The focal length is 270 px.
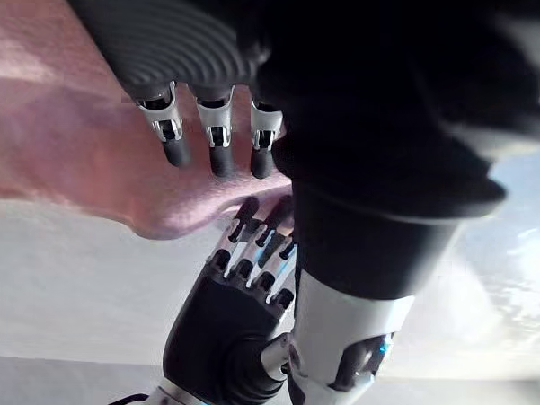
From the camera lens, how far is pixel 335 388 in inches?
4.10

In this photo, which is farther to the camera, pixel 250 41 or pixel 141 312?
pixel 141 312

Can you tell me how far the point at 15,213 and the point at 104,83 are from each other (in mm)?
221

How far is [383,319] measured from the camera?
0.090 metres

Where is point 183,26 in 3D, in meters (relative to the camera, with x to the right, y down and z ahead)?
(-0.020, -0.040, 0.063)

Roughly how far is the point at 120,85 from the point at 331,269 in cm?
14.0

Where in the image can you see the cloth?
(59,142)

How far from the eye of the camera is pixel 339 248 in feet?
0.237

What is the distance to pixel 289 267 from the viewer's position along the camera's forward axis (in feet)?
0.539

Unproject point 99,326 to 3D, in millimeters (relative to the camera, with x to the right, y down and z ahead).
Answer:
(-324, 236, 511)

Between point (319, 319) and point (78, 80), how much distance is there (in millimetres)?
167

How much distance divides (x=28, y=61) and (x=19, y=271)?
13.44 inches

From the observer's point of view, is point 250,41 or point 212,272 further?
point 212,272

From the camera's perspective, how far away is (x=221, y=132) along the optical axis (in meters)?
0.152

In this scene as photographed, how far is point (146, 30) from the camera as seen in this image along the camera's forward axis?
0.063 m

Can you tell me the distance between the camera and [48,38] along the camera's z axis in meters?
0.130

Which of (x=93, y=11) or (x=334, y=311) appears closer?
(x=93, y=11)

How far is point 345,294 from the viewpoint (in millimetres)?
87
